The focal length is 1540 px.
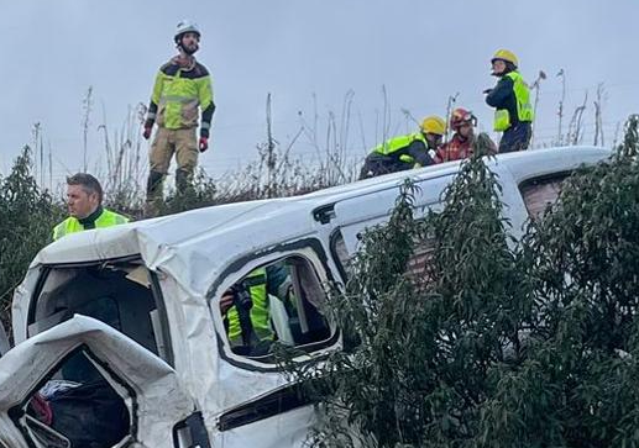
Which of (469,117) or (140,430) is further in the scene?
(469,117)

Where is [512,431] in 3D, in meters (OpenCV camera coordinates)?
(0.71, 0.76, 5.68)

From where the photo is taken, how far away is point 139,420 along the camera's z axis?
6533 millimetres

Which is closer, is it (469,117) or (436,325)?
(436,325)

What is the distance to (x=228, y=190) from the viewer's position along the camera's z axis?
14216 millimetres

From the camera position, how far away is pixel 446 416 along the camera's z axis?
5917 millimetres

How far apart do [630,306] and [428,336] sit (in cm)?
85

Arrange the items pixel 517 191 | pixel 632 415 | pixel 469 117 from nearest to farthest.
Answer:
1. pixel 632 415
2. pixel 517 191
3. pixel 469 117

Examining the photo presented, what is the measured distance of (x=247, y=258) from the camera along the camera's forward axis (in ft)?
21.8

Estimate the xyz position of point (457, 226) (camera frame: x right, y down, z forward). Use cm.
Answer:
(54, 1, 607)

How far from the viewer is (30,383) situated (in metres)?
6.51

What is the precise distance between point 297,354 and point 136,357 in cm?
68

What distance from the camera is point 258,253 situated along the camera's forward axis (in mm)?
6695

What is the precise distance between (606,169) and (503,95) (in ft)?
24.6

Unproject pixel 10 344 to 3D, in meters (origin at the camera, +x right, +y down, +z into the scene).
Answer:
(-1.65, 0.64, 8.12)

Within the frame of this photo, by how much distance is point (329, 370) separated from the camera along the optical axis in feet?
20.9

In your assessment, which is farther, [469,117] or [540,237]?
[469,117]

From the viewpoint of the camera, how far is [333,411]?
631 centimetres

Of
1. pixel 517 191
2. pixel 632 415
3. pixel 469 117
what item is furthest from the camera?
pixel 469 117

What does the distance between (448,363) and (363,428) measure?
1.45ft

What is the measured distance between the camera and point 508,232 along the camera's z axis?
627 centimetres

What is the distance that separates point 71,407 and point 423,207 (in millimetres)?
1831

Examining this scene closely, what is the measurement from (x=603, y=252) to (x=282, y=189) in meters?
8.42
